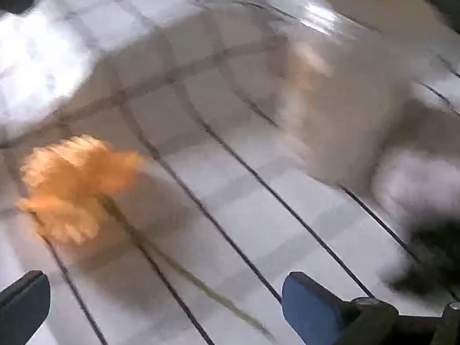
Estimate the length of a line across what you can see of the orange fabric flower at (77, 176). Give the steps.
Actual span ≈ 5.5 cm
Edges: (54, 239), (92, 137)
Apparent span = √((92 − 54)² + (239 − 137)²) = 109 px
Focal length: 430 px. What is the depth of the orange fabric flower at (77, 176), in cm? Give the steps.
Depth = focal length × actual span ÷ apparent span = 430 × 5.5 ÷ 109 = 21.7 cm
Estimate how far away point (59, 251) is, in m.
0.20
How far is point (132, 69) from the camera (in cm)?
26.6
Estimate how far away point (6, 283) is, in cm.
19.0
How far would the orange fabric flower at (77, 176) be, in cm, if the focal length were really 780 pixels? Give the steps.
Depth = focal length × actual span ÷ apparent span = 780 × 5.5 ÷ 109 = 39.4 cm
